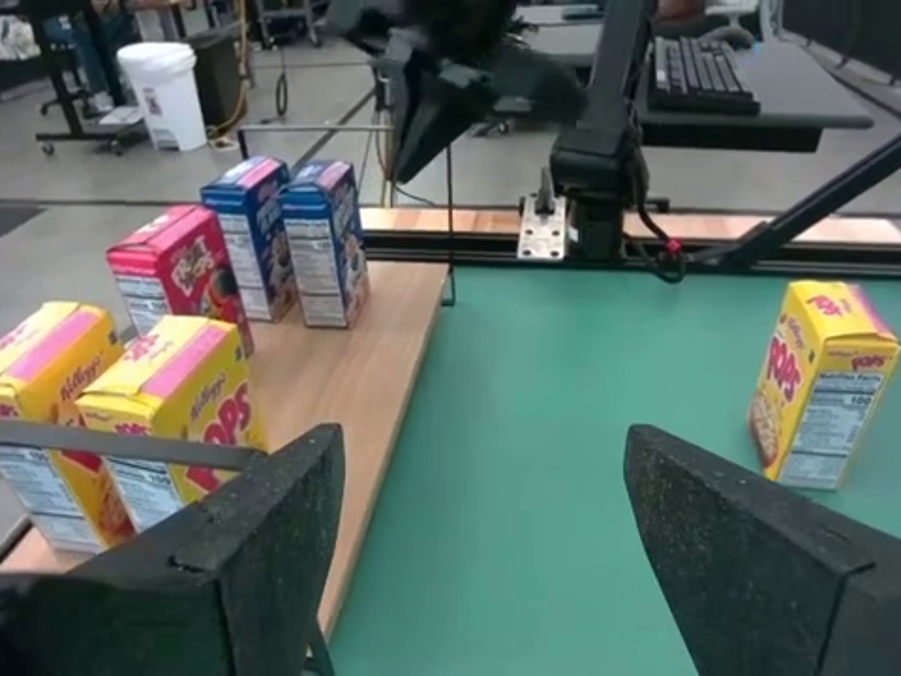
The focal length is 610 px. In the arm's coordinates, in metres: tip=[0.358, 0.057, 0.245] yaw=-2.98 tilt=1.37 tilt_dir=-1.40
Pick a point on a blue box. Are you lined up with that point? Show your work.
Blue box: at (241, 196)
Spot straight below the gripper: below the picture
Offset right in the picture ~ -0.162 m
Offset up in the picture ~ 0.375 m
Picture right, in the arm's axes = (cos(yaw), sin(yaw)) = (cos(-2.98), sin(-2.98)) = (-0.987, -0.161)
Picture up, in the arm's axes = (-sin(yaw), cos(yaw)) = (0.161, -0.987)
Move = offset right * picture right + offset up * picture up = -0.162 * (-0.987, -0.161) + 0.375 * (0.161, -0.987) = (0.220, -0.344) m
New position = tip + move = (0.358, 0.057) + (0.220, -0.344) = (0.578, -0.287) m
Distance to move = sqrt(0.220**2 + (-0.344)**2) = 0.408 m
Lined up (within 0.02 m)? 0.408 >= 0.02, so no
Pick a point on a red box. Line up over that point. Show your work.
Red box: at (169, 261)
Spot straight below the gripper: below the picture
Offset right in the picture ~ -0.185 m
Offset up in the picture ~ 0.278 m
Picture right, in the arm's axes = (cos(yaw), sin(yaw)) = (cos(-2.98), sin(-2.98)) = (-0.987, -0.161)
Picture up, in the arm's axes = (-sin(yaw), cos(yaw)) = (0.161, -0.987)
Move = offset right * picture right + offset up * picture up = -0.185 * (-0.987, -0.161) + 0.278 * (0.161, -0.987) = (0.227, -0.245) m
New position = tip + move = (0.358, 0.057) + (0.227, -0.245) = (0.585, -0.188) m
Distance to move = sqrt(0.227**2 + (-0.245)**2) = 0.334 m
Already lined up (within 0.02 m)? 0.334 >= 0.02, so no
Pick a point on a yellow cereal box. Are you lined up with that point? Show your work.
Yellow cereal box: at (832, 346)
Spot straight below the gripper: below the picture
Offset right in the picture ~ 0.213 m
Offset up in the picture ~ 0.212 m
Picture right, in the arm's axes = (cos(yaw), sin(yaw)) = (cos(-2.98), sin(-2.98)) = (-0.987, -0.161)
Picture up, in the arm's axes = (-sin(yaw), cos(yaw)) = (0.161, -0.987)
Move = offset right * picture right + offset up * picture up = 0.213 * (-0.987, -0.161) + 0.212 * (0.161, -0.987) = (-0.176, -0.244) m
New position = tip + move = (0.358, 0.057) + (-0.176, -0.244) = (0.182, -0.187) m
Distance to move = sqrt((-0.176)**2 + (-0.244)**2) = 0.301 m
Lined up (within 0.02 m)? 0.301 >= 0.02, so no
